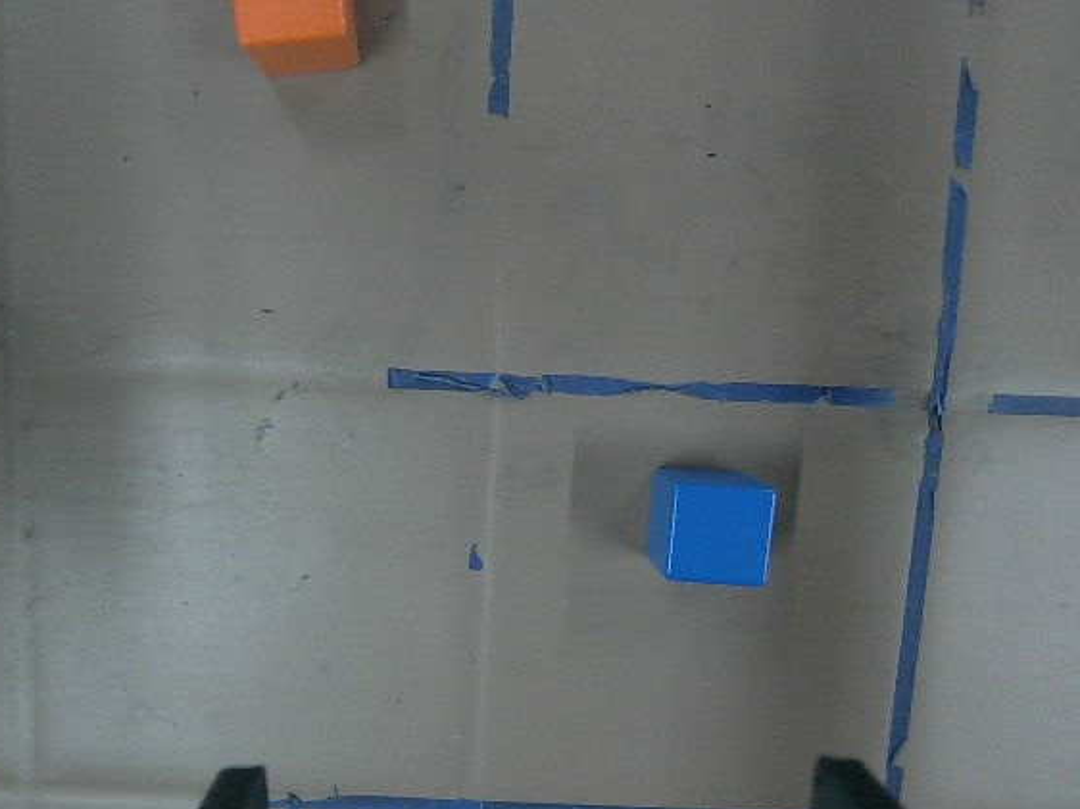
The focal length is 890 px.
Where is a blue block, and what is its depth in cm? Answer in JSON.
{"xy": [710, 523], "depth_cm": 42.8}
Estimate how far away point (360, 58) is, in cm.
44.1
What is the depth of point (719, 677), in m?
0.49
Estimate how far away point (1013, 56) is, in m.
0.45
